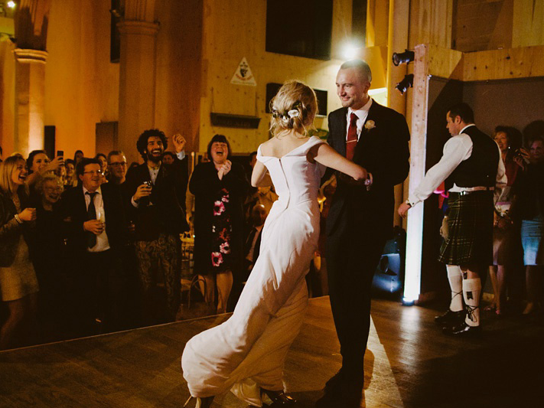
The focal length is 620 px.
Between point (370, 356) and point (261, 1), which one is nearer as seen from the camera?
point (370, 356)

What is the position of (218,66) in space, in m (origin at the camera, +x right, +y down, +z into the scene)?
(-0.92, -2.38, 10.82)

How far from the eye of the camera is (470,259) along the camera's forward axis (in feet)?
15.5

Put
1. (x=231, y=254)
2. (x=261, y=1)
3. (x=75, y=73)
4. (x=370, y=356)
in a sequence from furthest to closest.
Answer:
(x=75, y=73) > (x=261, y=1) > (x=231, y=254) > (x=370, y=356)

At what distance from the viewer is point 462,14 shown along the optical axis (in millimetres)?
6326

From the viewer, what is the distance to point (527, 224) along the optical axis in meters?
5.57

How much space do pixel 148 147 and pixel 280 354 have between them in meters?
2.68

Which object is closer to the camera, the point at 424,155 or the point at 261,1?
the point at 424,155

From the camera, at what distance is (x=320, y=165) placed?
3313 mm

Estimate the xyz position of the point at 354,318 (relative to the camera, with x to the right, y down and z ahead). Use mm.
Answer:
(463, 643, 3468)

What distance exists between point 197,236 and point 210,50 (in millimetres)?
5995

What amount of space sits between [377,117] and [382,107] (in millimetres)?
69

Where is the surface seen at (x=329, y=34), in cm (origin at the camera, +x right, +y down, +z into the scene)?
(121, -355, 1308)

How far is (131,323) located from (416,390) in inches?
96.0

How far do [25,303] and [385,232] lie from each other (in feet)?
8.65

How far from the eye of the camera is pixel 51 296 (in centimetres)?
474

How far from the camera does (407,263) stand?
5843 mm

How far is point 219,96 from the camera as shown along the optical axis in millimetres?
10831

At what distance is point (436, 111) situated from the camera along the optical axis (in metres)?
5.89

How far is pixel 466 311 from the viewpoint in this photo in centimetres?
481

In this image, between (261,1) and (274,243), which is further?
(261,1)

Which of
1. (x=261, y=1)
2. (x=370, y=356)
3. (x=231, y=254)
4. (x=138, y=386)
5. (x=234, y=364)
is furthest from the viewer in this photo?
(x=261, y=1)

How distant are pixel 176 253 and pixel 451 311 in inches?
92.1
